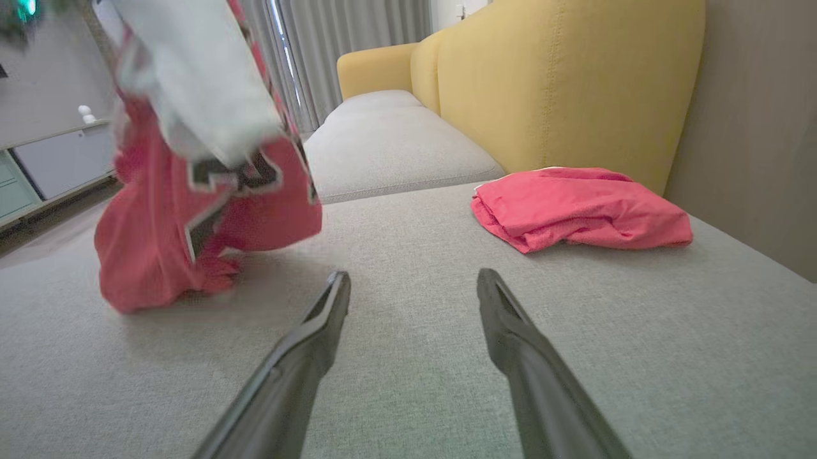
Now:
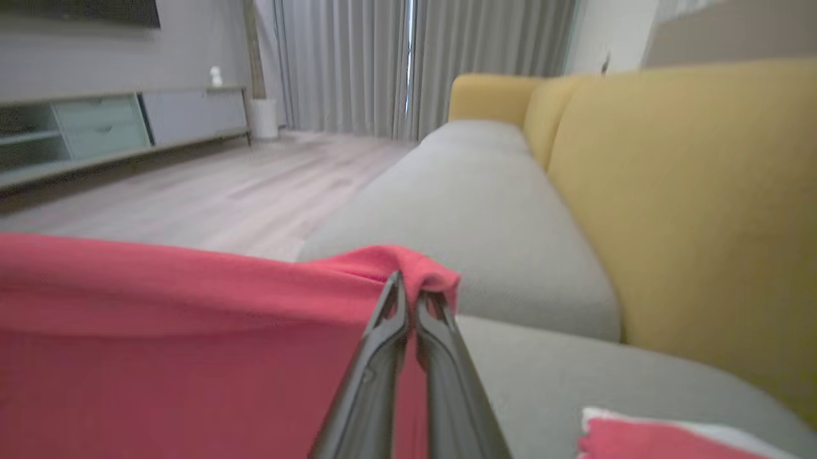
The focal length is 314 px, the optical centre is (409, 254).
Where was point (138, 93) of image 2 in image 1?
[8, 148]
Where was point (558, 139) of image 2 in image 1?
[440, 85]
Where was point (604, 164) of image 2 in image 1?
[473, 85]
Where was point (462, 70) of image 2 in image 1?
[342, 54]
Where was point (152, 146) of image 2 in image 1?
[43, 202]
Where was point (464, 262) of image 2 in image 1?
[389, 171]
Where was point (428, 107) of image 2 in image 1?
[320, 95]
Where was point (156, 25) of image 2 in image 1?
[4, 76]
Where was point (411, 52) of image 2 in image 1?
[287, 47]
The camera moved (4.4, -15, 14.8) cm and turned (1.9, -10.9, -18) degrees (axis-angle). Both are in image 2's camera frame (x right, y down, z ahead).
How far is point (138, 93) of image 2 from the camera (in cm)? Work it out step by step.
In image 1: (8, 148)
Lens distortion: too large to triangulate
Depth ≈ 180.3 cm
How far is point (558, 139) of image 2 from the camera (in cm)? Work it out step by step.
In image 1: (440, 85)
Lens distortion: small
Corrected for the turn = (440, 85) rotated by (-1.9, 10.9, 18) degrees = (552, 117)
Parallax in y = 117 − 139 = -22 px
Pixels from centre = 117 − 254 = -137 px
Depth = (focal length × move down − pixels from centre × move ahead) ÷ parallax = (314 × (-15) − (-137) × 14.8) ÷ (-22) = (-4710 − (-2027.6)) ÷ (-22) = -2682.4 ÷ (-22) = 121.9 cm
